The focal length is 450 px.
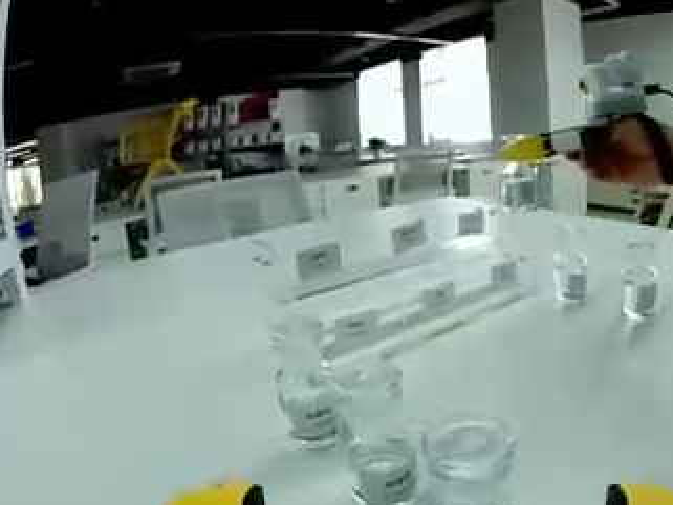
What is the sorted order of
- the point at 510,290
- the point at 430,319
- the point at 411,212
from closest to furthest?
1. the point at 430,319
2. the point at 510,290
3. the point at 411,212

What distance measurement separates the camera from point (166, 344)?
530mm

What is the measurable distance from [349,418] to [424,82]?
570.0 centimetres

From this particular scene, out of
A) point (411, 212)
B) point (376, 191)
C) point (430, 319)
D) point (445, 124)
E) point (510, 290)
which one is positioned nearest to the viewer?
point (430, 319)

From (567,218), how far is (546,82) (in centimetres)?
355.6

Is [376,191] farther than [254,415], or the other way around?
[376,191]

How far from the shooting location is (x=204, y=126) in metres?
5.852

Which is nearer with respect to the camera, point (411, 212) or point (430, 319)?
point (430, 319)

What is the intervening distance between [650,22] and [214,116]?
18.704 ft

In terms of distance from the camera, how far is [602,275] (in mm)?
580

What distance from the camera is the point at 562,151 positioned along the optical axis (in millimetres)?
427

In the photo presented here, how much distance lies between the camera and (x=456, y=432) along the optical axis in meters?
0.170

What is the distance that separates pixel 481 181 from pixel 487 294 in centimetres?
289.2

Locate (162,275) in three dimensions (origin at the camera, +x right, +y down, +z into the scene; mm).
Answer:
(-364, 43, 869)

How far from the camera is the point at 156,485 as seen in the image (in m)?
0.277

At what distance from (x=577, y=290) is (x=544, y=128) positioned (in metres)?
4.085

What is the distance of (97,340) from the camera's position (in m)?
0.564

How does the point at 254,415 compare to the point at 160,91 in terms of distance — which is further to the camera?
the point at 160,91

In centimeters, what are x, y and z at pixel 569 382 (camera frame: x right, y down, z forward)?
(19.9, 11.4, 33.5)

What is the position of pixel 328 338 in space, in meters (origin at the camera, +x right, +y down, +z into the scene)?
(-0.009, 0.081, 0.415)

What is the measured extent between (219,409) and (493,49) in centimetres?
497.7

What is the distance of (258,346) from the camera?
496mm

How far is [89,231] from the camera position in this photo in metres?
1.469
